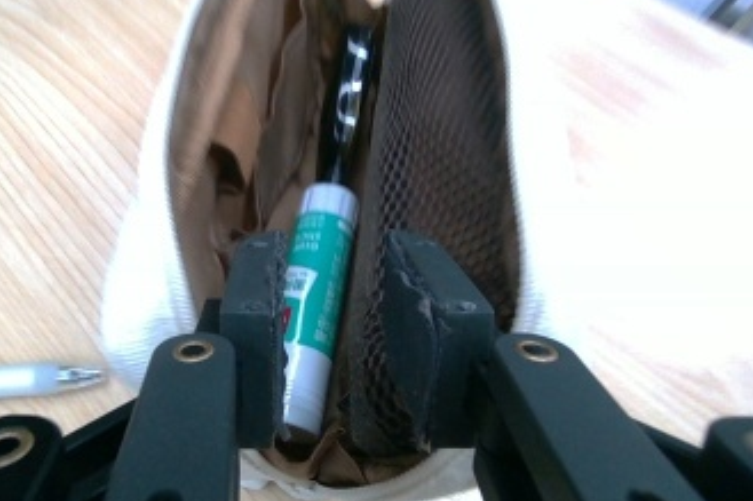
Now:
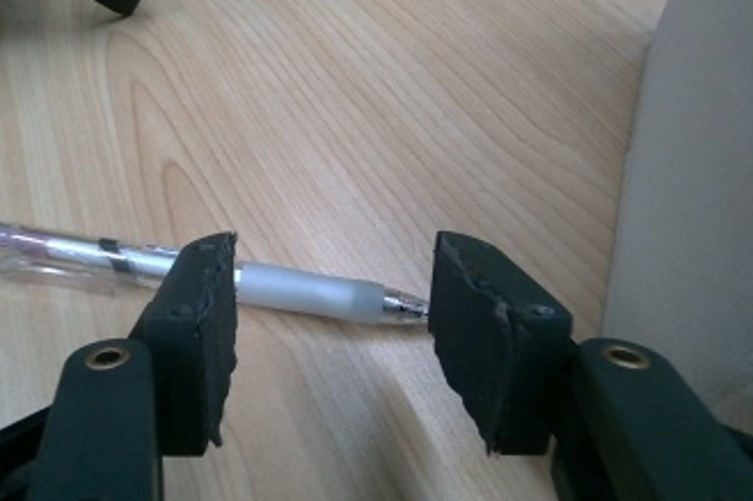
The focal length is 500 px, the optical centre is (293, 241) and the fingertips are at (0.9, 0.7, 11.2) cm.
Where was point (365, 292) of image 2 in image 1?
[42, 372]
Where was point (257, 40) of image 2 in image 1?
out of view
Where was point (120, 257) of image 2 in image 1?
out of view
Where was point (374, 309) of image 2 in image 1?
[50, 384]
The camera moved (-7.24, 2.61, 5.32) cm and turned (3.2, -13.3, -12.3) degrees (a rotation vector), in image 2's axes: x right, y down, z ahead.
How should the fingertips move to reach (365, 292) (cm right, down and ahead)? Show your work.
Same point in image 1: (42, 372)
Lens distortion: small
With the camera's turn undone = (42, 372) rotated by (-3.2, 13.3, 12.3) degrees = (149, 349)
Parallax in x = 149 - 365 = -216 px
Pixels from centre = 149 - 293 = -144 px
Depth = (focal length * move right - pixels from centre * move ahead) / parallax = (500 * (-7.24) - (-144) * 5.32) / (-216) = (-3620 - (-766.08)) / (-216) = -2853.92 / (-216) = 13.2 cm
Right of the camera = (x - centre x) * depth / focal length = (365 - 293) * 13.2 / 500 = 1.9 cm
Down from the camera = (y - centre y) * depth / focal length = (292 - 241) * 13.2 / 500 = 1.3 cm
Offset = (right, down, depth) - fingertips = (1.9, 1.3, 13.2) - (0.9, 0.7, 11.2) = (1.0, 0.6, 2.0) cm
Between the fingers? no
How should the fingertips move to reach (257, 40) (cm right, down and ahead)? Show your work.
Same point in image 1: out of view, so can't triangulate
Depth by eye ≈ 21.4 cm
Right of the camera = (x - centre x) * depth / focal length = (257 - 293) * 21.4 / 500 = -1.5 cm
Down from the camera = (y - centre y) * depth / focal length = (40 - 241) * 21.4 / 500 = -8.6 cm
Offset = (right, down, depth) - fingertips = (-1.5, -8.6, 21.4) - (0.9, 0.7, 11.2) = (-2.4, -9.3, 10.2) cm
Between the fingers? no
